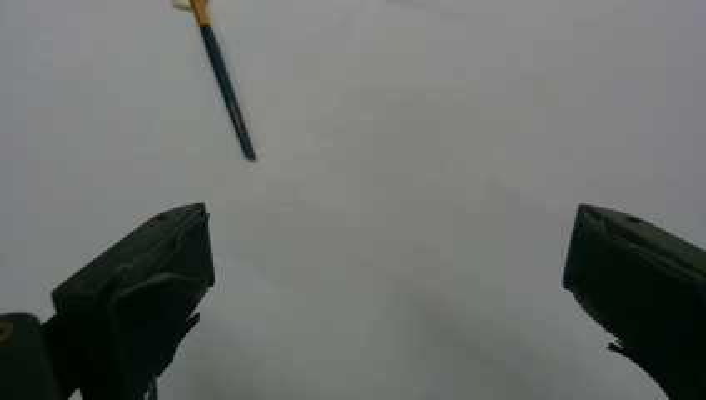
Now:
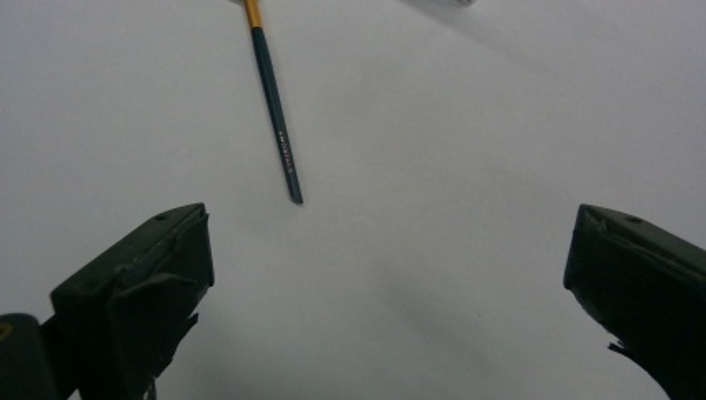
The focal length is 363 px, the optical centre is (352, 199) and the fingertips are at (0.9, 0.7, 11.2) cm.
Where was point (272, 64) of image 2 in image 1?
[221, 52]
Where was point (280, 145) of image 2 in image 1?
[231, 114]
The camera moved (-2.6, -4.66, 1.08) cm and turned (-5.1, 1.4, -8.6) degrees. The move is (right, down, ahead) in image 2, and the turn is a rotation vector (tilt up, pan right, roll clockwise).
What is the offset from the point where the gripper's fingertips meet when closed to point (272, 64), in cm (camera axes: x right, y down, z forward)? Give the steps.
Same point in image 1: (221, 52)
Lens distortion: small
Without the rotation = (221, 52) rotated by (5.1, -1.4, 8.6) degrees = (232, -8)
Shift in y = -8 - 64 = -72 px
Pixels from centre = -8 - 199 = -207 px
Depth = (focal length * move down - pixels from centre * move ahead) / shift = (363 * (-4.66) - (-207) * 1.08) / (-72) = (-1691.58 - (-223.56)) / (-72) = -1468.02 / (-72) = 20.4 cm
Right of the camera = (x - centre x) * depth / focal length = (272 - 352) * 20.4 / 363 = -4.5 cm
Down from the camera = (y - centre y) * depth / focal length = (64 - 199) * 20.4 / 363 = -7.6 cm
Offset = (right, down, depth) - fingertips = (-4.5, -7.6, 20.4) - (0.9, 0.7, 11.2) = (-5.4, -8.3, 9.2) cm
Would the fingertips close on that exact spot? no
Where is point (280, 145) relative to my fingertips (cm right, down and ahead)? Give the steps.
Same point in image 1: (231, 114)
Lens distortion: small
Without the rotation = (231, 114) rotated by (5.1, -1.4, 8.6) degrees = (235, 60)
Shift in y = 60 - 145 = -85 px
Pixels from centre = 60 - 199 = -139 px
Depth = (focal length * move down - pixels from centre * move ahead) / shift = (363 * (-4.66) - (-139) * 1.08) / (-85) = (-1691.58 - (-150.12)) / (-85) = -1541.46 / (-85) = 18.1 cm
Right of the camera = (x - centre x) * depth / focal length = (280 - 352) * 18.1 / 363 = -3.6 cm
Down from the camera = (y - centre y) * depth / focal length = (145 - 199) * 18.1 / 363 = -2.7 cm
Offset = (right, down, depth) - fingertips = (-3.6, -2.7, 18.1) - (0.9, 0.7, 11.2) = (-4.5, -3.4, 6.9) cm
Would the fingertips close on that exact spot? no
